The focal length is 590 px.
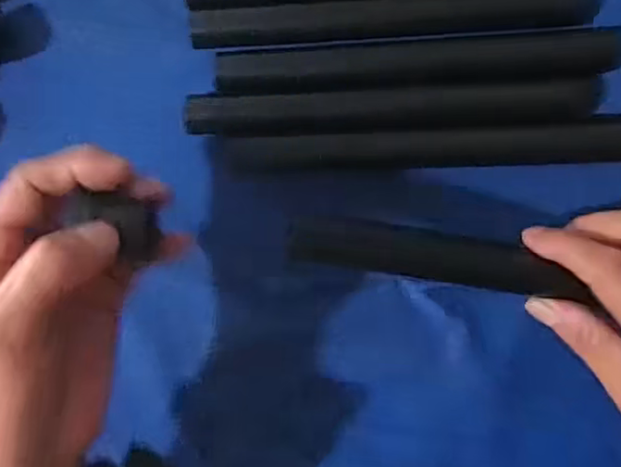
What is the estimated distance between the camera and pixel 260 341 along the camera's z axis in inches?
14.46

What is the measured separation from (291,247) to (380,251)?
0.054 meters

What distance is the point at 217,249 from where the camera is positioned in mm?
361

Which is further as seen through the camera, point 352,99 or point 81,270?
point 352,99

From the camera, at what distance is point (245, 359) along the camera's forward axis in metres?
0.365

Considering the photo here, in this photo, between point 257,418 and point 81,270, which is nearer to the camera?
point 81,270

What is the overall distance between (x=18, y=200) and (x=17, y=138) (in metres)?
0.141

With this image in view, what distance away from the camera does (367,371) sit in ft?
1.199

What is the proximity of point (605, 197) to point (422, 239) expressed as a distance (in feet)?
0.344

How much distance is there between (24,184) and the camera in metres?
0.244

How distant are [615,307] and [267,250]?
7.25 inches

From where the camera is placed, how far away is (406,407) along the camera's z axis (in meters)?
0.363

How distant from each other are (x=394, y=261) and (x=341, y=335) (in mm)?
55

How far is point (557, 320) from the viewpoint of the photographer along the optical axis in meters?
0.315

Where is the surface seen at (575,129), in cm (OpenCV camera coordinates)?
(15.3, -6.2, 35.3)

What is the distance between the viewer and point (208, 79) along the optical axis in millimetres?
344

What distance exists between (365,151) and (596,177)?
5.20 inches

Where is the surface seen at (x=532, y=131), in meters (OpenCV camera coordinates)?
(0.131, -0.062, 0.358)

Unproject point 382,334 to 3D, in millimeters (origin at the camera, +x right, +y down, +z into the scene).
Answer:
(41, 58, 364)

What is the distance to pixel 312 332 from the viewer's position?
1.212 feet
